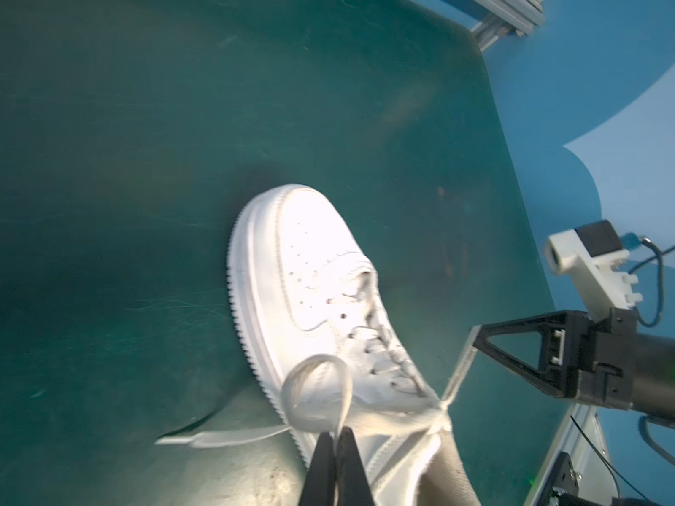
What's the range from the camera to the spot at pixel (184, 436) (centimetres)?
approximately 17.0 cm
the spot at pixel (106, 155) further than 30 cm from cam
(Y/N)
N
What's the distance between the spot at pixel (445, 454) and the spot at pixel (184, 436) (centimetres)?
approximately 16.1 cm
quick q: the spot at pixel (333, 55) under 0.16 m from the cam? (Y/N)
N
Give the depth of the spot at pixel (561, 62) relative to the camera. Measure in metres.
approximately 0.541 m
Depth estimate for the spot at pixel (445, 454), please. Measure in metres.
approximately 0.158 m
